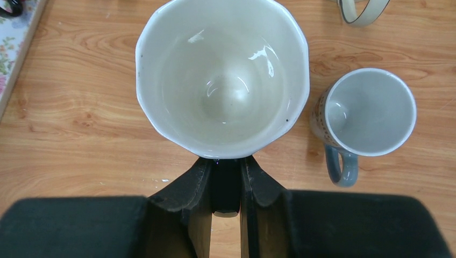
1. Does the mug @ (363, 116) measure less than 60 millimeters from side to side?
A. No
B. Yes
A
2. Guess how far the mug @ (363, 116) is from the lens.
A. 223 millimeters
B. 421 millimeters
A
